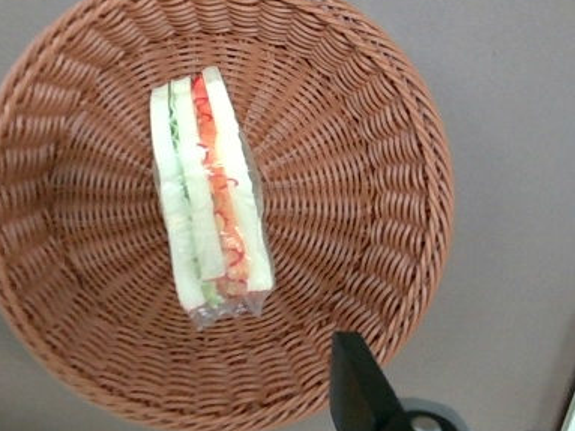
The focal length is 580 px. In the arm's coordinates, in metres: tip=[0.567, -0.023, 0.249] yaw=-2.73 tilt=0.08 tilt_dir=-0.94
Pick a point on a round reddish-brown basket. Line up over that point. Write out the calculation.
Round reddish-brown basket: at (338, 116)
Where the gripper would land: (186, 233)
Gap right in the picture ~ 0.096 m
Gap up in the picture ~ 0.056 m
Picture right, in the arm's axes = (cos(yaw), sin(yaw)) = (cos(-2.73), sin(-2.73)) = (-0.916, -0.400)
Picture up, in the arm's axes = (-sin(yaw), cos(yaw)) = (0.400, -0.916)
Move = gap right * picture right + gap up * picture up = 0.096 * (-0.916, -0.400) + 0.056 * (0.400, -0.916) = (-0.066, -0.090) m
Target = tip + move = (0.567, -0.023) + (-0.066, -0.090) = (0.501, -0.113) m
Length of the move = sqrt((-0.066)**2 + (-0.090)**2) = 0.112 m
Lined up before moving (within 0.02 m)? 0.112 >= 0.02, so no
